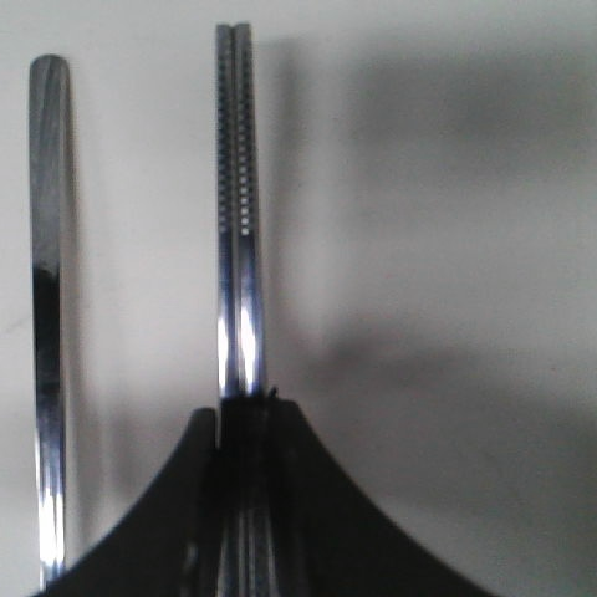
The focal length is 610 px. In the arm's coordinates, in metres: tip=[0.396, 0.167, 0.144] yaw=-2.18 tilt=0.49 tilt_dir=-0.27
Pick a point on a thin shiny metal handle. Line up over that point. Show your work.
Thin shiny metal handle: at (49, 93)
Spot straight below the gripper: (250, 452)
Gap right in the picture ≈ -0.051 m
Gap up in the picture ≈ 0.084 m
Picture right, in the arm's axes = (cos(yaw), sin(yaw)) = (cos(-2.18), sin(-2.18)) = (-0.572, -0.820)
Picture up, in the arm's axes = (-sin(yaw), cos(yaw)) = (0.820, -0.572)
Move = gap right * picture right + gap up * picture up = -0.051 * (-0.572, -0.820) + 0.084 * (0.820, -0.572) = (0.098, -0.006) m
New position = tip + move = (0.396, 0.167) + (0.098, -0.006) = (0.494, 0.161) m
Distance to move = sqrt(0.098^2 + (-0.006)^2) = 0.098 m
Lined up before the move (within 0.02 m)? 0.098 >= 0.02, so no
